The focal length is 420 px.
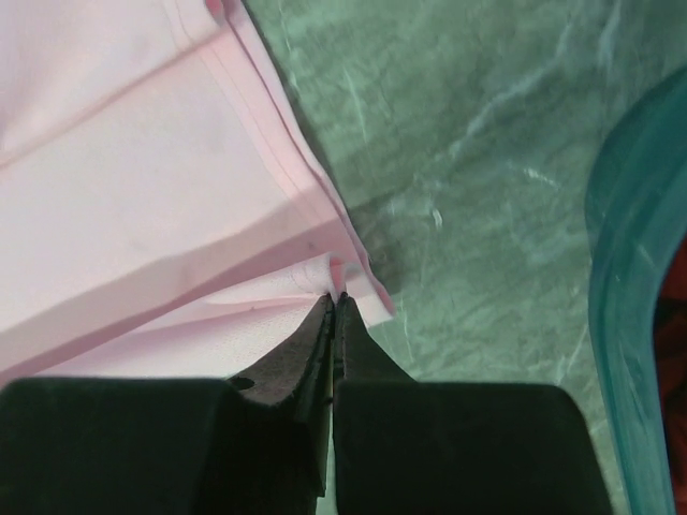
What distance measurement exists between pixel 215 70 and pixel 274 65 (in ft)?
0.078

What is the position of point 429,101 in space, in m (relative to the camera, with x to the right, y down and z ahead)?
(0.031, -0.061, 0.168)

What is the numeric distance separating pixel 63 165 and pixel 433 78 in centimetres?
16.7

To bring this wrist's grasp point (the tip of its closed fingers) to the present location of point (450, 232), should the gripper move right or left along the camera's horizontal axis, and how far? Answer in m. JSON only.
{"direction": "right", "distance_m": 0.051}

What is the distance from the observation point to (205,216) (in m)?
0.198

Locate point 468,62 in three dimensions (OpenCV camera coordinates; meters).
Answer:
(0.045, -0.074, 0.160)

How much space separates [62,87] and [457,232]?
0.591ft

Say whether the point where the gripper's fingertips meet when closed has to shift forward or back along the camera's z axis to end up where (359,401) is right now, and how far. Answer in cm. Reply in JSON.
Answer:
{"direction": "back", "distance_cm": 11.7}

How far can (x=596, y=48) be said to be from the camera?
0.509 ft

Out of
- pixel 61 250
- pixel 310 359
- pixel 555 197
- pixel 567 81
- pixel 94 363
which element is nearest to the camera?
pixel 310 359

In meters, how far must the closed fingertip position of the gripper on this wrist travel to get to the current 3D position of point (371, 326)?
0.078

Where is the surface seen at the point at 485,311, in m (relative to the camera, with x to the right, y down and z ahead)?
(0.068, 0.029, 0.215)

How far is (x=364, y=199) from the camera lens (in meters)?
0.189

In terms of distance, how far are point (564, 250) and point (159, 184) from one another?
18.9 centimetres

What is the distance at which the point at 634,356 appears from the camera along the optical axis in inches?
6.57

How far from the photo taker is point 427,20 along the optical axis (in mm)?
154

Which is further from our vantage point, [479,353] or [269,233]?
[479,353]

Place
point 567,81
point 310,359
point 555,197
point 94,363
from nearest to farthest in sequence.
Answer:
1. point 310,359
2. point 567,81
3. point 555,197
4. point 94,363

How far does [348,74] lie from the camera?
0.541 feet

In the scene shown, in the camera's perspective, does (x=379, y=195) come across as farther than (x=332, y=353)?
Yes

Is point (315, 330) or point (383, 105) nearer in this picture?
point (315, 330)

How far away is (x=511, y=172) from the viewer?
7.06 inches

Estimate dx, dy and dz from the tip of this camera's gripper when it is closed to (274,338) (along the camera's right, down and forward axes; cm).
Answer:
(-3.2, 2.2, 5.4)

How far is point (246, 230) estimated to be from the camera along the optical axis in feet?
0.658

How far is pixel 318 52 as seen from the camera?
0.162 meters

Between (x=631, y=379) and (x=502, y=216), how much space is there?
0.284 feet

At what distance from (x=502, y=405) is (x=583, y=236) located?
18.6cm
